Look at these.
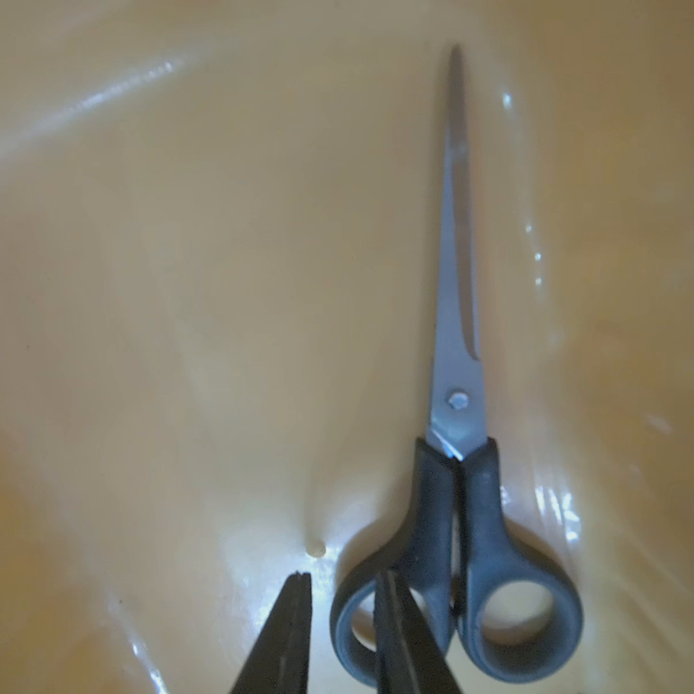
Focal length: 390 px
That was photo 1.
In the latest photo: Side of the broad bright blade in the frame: right.
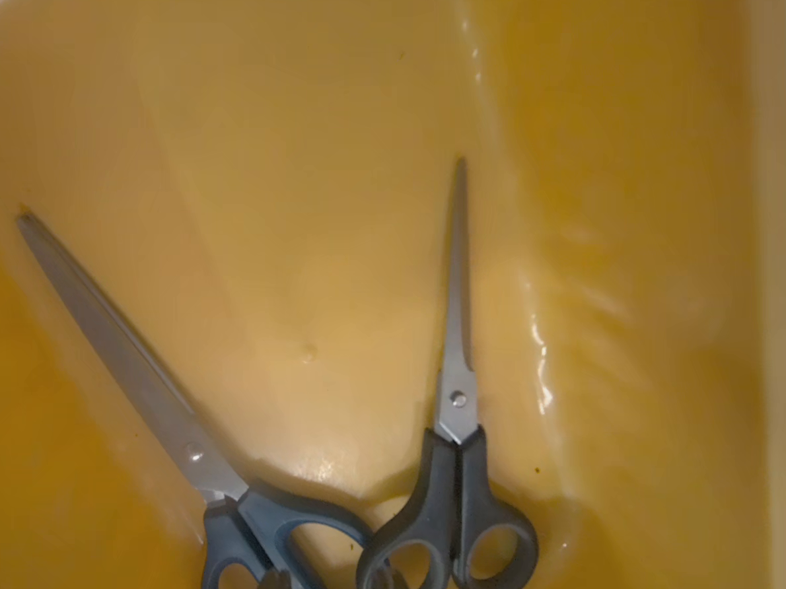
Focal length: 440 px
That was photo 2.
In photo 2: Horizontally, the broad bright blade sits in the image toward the left.
